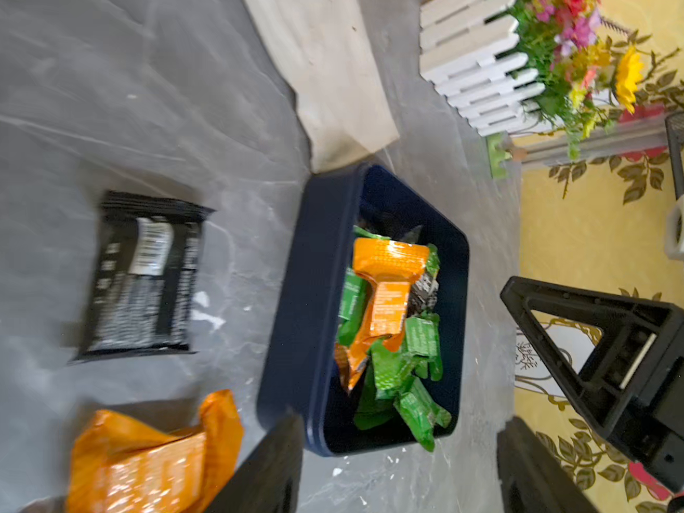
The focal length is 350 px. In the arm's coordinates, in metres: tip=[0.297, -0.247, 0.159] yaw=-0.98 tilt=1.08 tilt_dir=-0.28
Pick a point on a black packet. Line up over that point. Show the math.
Black packet: at (137, 320)
Going straight down, the gripper lands at: (154, 365)
Gap right in the image: about -0.015 m
Gap up in the image: about 0.024 m
Image right, in the arm's axes = (cos(yaw), sin(yaw)) = (cos(-0.98), sin(-0.98)) = (0.557, -0.830)
Image up, in the arm's axes = (-sin(yaw), cos(yaw)) = (0.830, 0.557)
Move = gap right * image right + gap up * image up = -0.015 * (0.557, -0.830) + 0.024 * (0.830, 0.557) = (0.012, 0.026) m
Goal = tip + move = (0.297, -0.247) + (0.012, 0.026) = (0.309, -0.221) m
Length of the move = sqrt(0.012^2 + 0.026^2) = 0.029 m
Already lined up (within 0.02 m)? 0.029 >= 0.02, so no
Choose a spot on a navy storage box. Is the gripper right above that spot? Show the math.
Navy storage box: at (300, 392)
Going straight down, the gripper lands at: (154, 365)
Gap right in the image: about 0.064 m
Gap up in the image: about -0.020 m
Image right, in the arm's axes = (cos(yaw), sin(yaw)) = (cos(-0.98), sin(-0.98)) = (0.557, -0.830)
Image up, in the arm's axes = (-sin(yaw), cos(yaw)) = (0.830, 0.557)
Move = gap right * image right + gap up * image up = 0.064 * (0.557, -0.830) + (-0.020) * (0.830, 0.557) = (0.019, -0.064) m
Goal = tip + move = (0.297, -0.247) + (0.019, -0.064) = (0.316, -0.311) m
Length of the move = sqrt(0.019^2 + (-0.064)^2) = 0.067 m
Lined up (within 0.02 m)? 0.067 >= 0.02, so no
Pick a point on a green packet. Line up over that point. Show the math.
Green packet: at (421, 413)
Going straight down, the gripper lands at: (154, 365)
Gap right in the image: about 0.172 m
Gap up in the image: about -0.055 m
Image right, in the arm's axes = (cos(yaw), sin(yaw)) = (cos(-0.98), sin(-0.98)) = (0.557, -0.830)
Image up, in the arm's axes = (-sin(yaw), cos(yaw)) = (0.830, 0.557)
Move = gap right * image right + gap up * image up = 0.172 * (0.557, -0.830) + (-0.055) * (0.830, 0.557) = (0.050, -0.173) m
Goal = tip + move = (0.297, -0.247) + (0.050, -0.173) = (0.347, -0.420) m
Length of the move = sqrt(0.050^2 + (-0.173)^2) = 0.180 m
Already lined up (within 0.02 m)? 0.180 >= 0.02, so no
